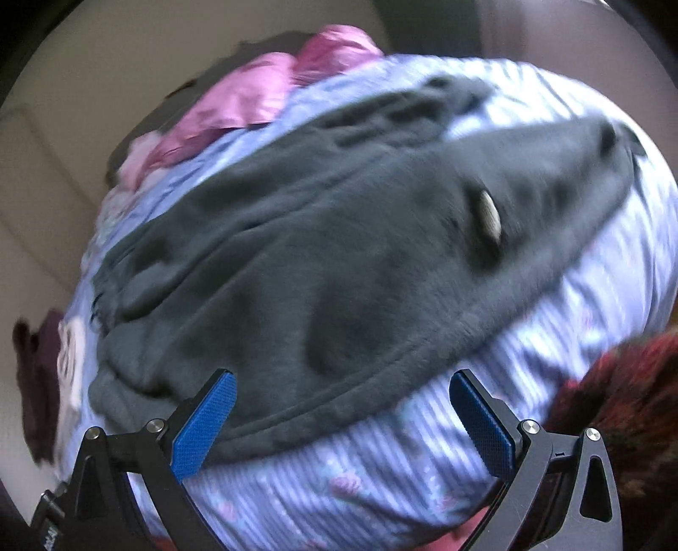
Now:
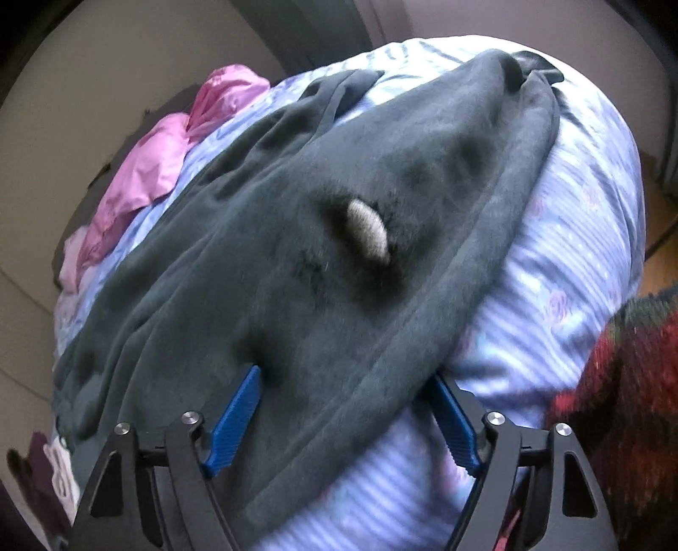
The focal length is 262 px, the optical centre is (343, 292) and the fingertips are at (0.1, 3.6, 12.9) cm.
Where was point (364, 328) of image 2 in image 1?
[469, 279]
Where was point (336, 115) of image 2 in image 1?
[456, 113]
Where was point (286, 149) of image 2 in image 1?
[411, 126]
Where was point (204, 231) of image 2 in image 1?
[322, 167]
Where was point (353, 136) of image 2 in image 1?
[485, 146]
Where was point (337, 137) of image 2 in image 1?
[475, 143]
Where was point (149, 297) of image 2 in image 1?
[262, 206]
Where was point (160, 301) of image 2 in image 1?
[276, 213]
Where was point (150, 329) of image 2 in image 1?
[269, 232]
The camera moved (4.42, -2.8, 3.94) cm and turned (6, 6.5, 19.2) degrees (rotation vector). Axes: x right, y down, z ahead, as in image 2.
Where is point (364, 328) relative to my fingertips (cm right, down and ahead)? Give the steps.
Match in image 1: (469, 279)
Lens distortion: too large to triangulate
Depth ≈ 10.4 cm
Right of the camera = (x - centre x) × depth / focal length = (364 - 343) × 10.4 / 262 = 0.8 cm
Down from the camera = (y - centre y) × depth / focal length = (328 - 292) × 10.4 / 262 = 1.4 cm
From the fingertips = (right, down, depth) - fingertips = (0.8, 1.4, 10.4) - (0.1, 3.6, 12.9) = (0.7, -2.2, -2.5) cm
Between the fingers? no
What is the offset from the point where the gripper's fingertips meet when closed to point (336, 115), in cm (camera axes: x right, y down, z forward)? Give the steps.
Match in image 1: (456, 113)
Lens distortion: too large to triangulate
Depth ≈ 24.7 cm
Right of the camera ≈ -0.8 cm
Down from the camera ≈ -19.9 cm
From the fingertips = (right, down, depth) - fingertips = (-0.8, -19.9, 24.7) - (0.1, 3.6, 12.9) = (-0.9, -23.5, 11.8) cm
Between the fingers? no
